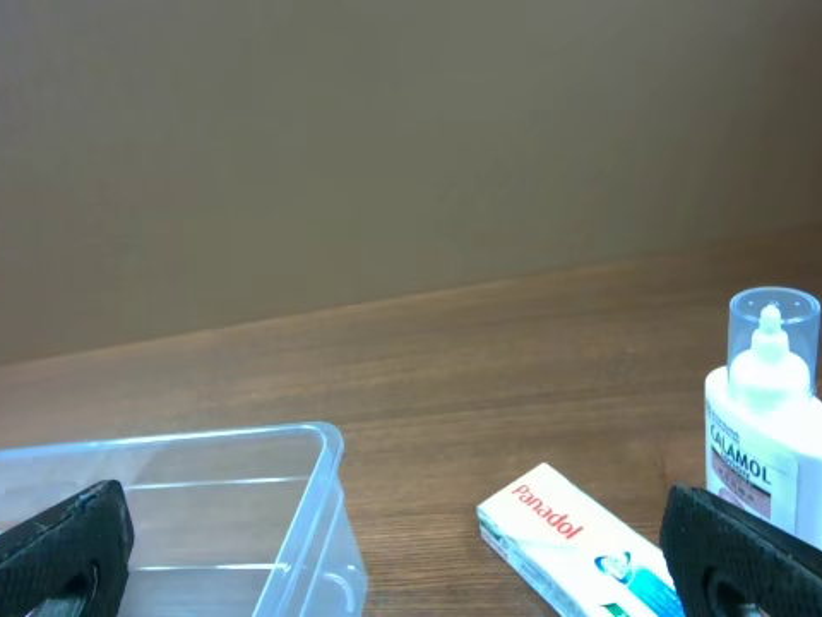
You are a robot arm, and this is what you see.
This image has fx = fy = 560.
distance left right from fingers to the bottle (cm)? Digits only. Positive means left.
=> -14.0
Along the line the hand is pointing, how far ahead of the fingertips does the bottle lie (cm)? Digits only.
=> 10.0
